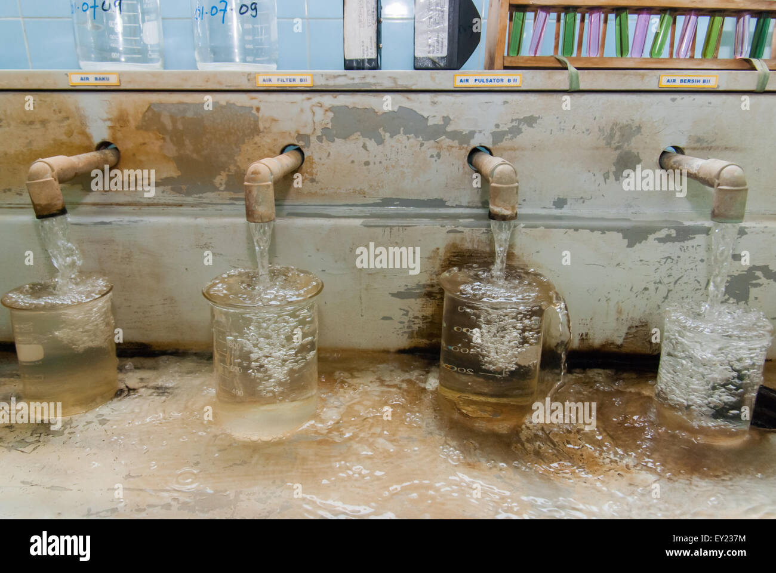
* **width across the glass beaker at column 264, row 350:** 102 millimeters
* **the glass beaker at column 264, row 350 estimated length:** 174 millimeters
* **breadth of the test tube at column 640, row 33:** 14 millimeters
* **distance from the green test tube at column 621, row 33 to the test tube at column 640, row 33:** 24 millimeters
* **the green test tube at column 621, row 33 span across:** 14 millimeters
